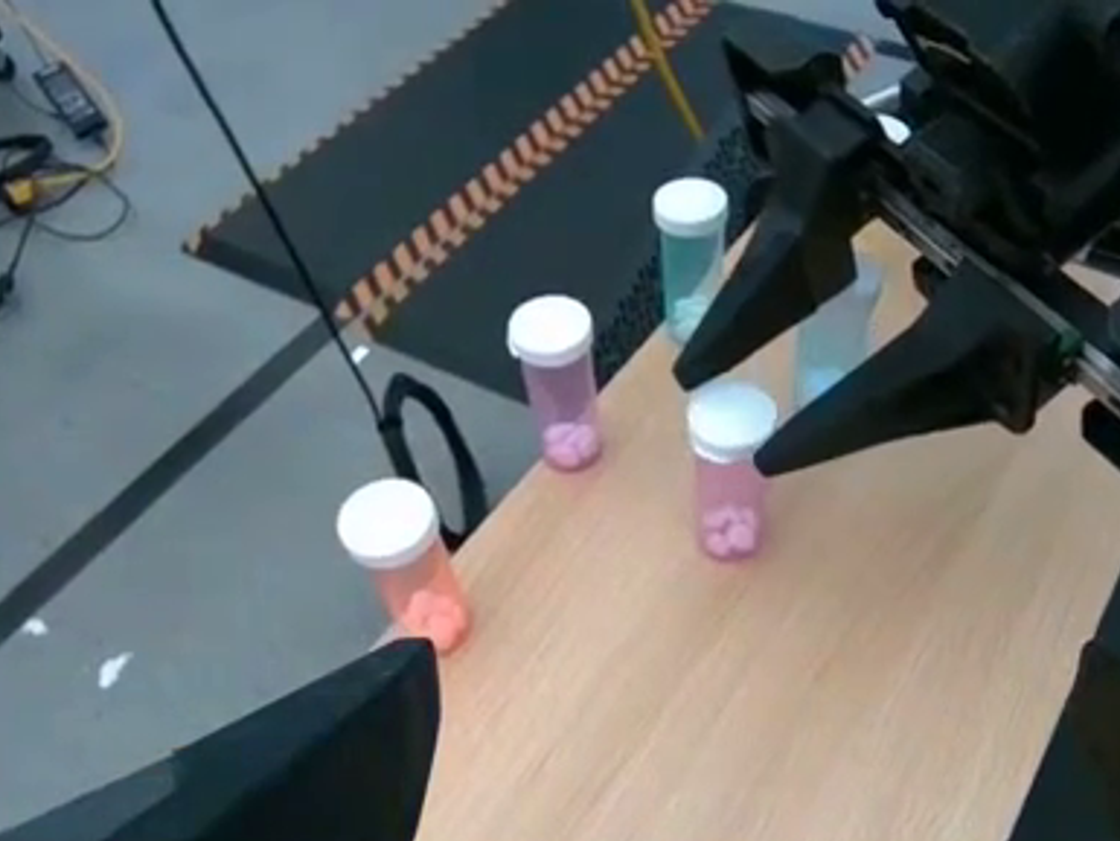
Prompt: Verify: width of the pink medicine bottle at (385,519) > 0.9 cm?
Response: Yes

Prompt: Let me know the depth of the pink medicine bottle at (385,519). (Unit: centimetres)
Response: Its depth is about 25.5 cm.

